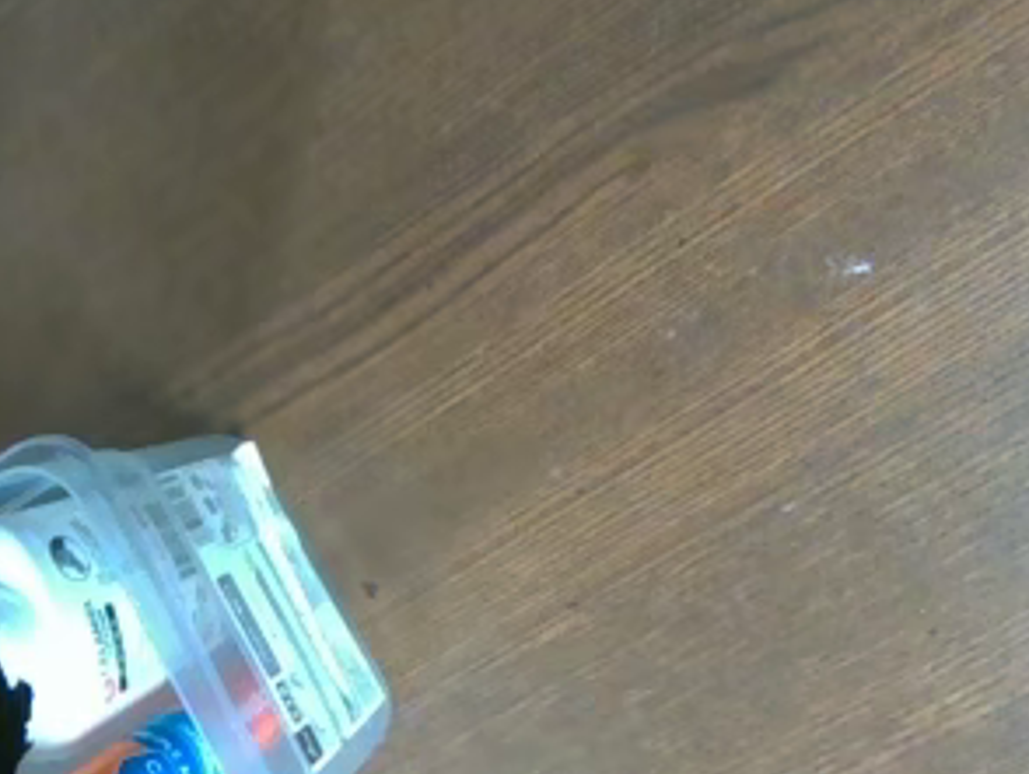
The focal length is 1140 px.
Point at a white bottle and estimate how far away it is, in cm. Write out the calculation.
Pixel: (61, 614)
Opposite edges: (11, 516), (105, 720)
Span in pixels = sqrt((105 - 11)^2 + (720 - 516)^2) = 225 px
Physical span ≈ 5.7 cm
Depth = focal length * physical span / span in pixels = 1140 * 5.7 / 225 = 28.9 cm
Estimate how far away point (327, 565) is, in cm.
37.0
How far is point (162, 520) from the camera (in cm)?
30.3
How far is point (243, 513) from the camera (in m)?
0.34
